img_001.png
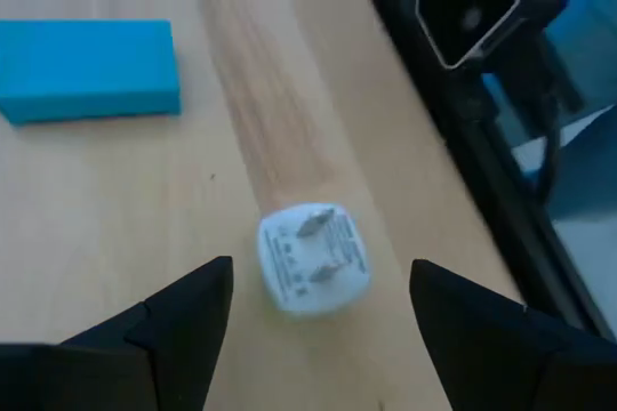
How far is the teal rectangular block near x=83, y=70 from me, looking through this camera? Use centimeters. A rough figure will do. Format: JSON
{"result_cm": 13}
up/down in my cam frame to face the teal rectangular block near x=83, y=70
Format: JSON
{"result": "up"}
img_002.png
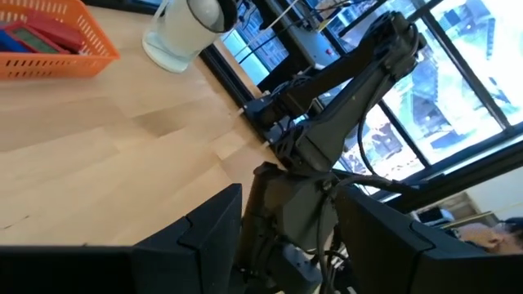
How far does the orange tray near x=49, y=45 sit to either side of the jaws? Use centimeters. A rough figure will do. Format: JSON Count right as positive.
{"right_cm": -30}
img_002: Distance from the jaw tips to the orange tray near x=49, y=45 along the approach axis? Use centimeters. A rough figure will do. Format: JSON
{"result_cm": 28}
